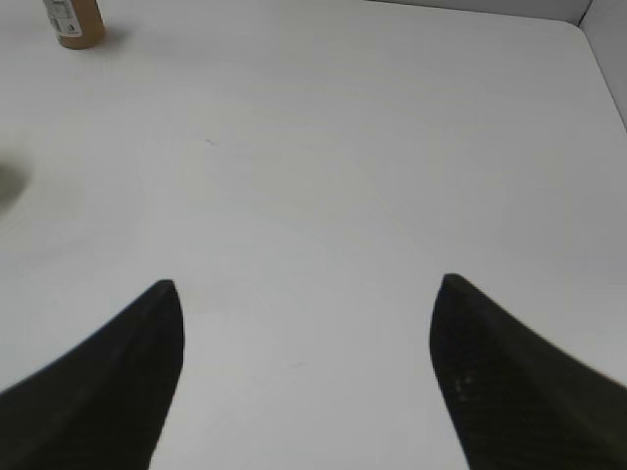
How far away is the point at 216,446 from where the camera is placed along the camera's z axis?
28.8 cm

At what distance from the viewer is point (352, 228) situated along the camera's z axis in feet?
1.274

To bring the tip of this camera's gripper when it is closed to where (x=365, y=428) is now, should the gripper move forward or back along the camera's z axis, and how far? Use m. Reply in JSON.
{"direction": "forward", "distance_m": 0.176}

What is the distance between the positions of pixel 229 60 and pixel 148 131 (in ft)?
0.422

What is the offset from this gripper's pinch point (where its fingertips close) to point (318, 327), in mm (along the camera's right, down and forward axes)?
(3, 52, 215)

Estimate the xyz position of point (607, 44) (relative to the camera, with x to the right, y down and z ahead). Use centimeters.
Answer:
(31.5, -18.6, 52.2)

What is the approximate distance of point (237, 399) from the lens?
1.000 feet

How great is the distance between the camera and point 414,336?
0.335 m

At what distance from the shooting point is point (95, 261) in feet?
1.185

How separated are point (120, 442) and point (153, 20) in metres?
0.562

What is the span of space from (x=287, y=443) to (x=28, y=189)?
0.293 meters

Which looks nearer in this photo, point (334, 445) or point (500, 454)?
point (500, 454)

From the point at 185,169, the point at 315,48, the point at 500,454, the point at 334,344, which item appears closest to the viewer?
the point at 500,454

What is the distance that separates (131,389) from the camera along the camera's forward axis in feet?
0.286

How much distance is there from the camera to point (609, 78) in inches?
20.12

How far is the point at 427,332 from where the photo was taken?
1.106 ft

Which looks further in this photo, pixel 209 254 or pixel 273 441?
pixel 209 254

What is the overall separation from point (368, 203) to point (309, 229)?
0.058 meters

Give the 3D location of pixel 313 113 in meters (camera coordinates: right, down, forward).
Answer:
(-0.003, -0.102, 0.470)

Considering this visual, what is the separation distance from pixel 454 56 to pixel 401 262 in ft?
0.926

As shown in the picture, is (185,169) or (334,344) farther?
(185,169)

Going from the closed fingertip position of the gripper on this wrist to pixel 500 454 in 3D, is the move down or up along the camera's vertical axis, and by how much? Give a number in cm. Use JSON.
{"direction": "down", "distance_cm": 1.8}

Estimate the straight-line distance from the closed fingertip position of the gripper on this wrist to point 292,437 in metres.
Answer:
0.203

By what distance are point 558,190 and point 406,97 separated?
16.9 centimetres

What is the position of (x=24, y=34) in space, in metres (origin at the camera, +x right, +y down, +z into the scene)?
(-0.318, -0.200, 0.529)

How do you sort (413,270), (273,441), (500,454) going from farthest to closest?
(413,270) > (273,441) > (500,454)

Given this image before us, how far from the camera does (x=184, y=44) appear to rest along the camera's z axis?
0.528 meters
